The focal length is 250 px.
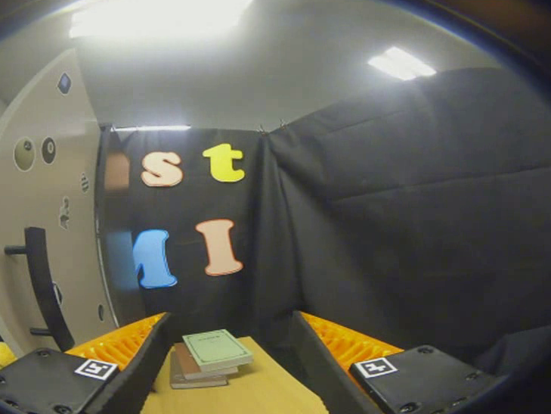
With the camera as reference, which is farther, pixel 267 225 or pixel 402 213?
pixel 267 225

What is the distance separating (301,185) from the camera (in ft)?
3.300

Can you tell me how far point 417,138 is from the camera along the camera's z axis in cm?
67.2

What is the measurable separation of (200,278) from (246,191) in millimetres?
462

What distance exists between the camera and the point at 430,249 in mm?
635

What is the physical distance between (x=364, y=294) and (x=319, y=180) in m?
0.488

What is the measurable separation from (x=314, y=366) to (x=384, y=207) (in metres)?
0.734

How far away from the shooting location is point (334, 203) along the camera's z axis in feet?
2.898

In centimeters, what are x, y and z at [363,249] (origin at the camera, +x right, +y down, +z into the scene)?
(30.0, 14.6, 79.4)

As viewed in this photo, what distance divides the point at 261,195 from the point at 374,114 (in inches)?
23.71

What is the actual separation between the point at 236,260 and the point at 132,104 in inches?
42.30

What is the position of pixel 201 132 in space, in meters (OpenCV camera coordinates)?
(-0.333, -0.422, 1.121)

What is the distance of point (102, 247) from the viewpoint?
0.376 metres

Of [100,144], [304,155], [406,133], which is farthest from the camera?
[304,155]

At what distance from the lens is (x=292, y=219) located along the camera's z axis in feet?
3.323

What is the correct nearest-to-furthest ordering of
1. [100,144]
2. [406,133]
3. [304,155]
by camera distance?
[100,144], [406,133], [304,155]

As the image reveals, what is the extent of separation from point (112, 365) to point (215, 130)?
122.3 cm

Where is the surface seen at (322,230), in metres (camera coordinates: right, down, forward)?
(0.176, 0.092, 0.916)

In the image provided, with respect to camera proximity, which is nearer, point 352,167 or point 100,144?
point 100,144

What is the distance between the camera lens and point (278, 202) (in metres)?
1.060

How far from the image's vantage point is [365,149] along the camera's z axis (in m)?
0.807

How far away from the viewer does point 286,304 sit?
97.6 cm

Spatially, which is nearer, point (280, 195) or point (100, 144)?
point (100, 144)
